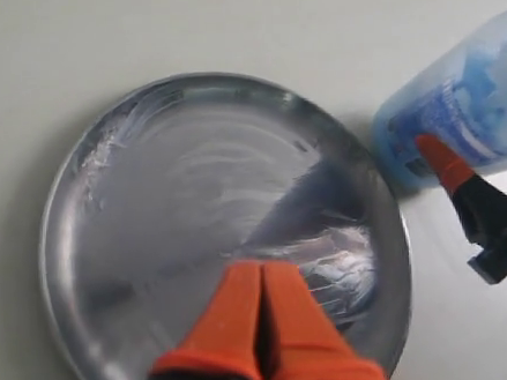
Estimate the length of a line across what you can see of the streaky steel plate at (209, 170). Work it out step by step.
Actual size ≈ 25.7 cm
Edge pixels: (39, 255), (398, 209)
Apparent size = √((398 − 39)² + (255 − 209)²) = 362 px
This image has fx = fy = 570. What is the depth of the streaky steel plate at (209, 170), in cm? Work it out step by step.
Depth = focal length × actual size ÷ apparent size = 570 × 25.7 ÷ 362 = 40.5 cm
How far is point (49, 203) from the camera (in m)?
0.35
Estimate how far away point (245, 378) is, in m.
0.08
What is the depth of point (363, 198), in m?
0.44
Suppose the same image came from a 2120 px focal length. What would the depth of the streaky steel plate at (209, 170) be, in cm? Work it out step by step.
Depth = focal length × actual size ÷ apparent size = 2120 × 25.7 ÷ 362 = 150.5 cm
